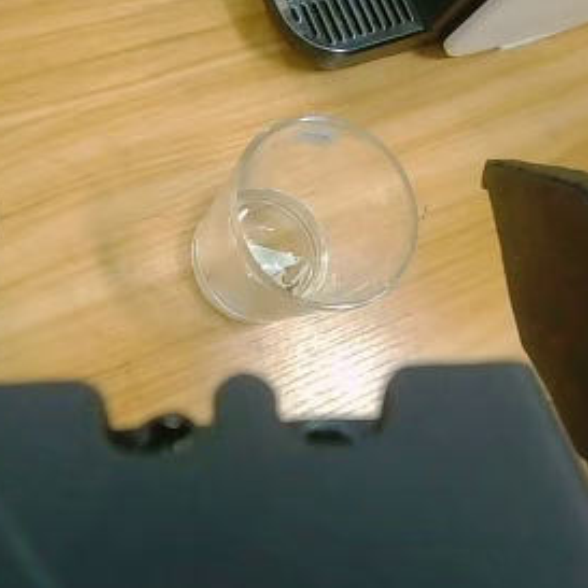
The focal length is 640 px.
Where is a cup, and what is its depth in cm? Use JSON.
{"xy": [309, 231], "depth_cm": 31.0}
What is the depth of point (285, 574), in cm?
4.4
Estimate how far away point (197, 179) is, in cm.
30.3
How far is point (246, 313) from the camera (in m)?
0.278
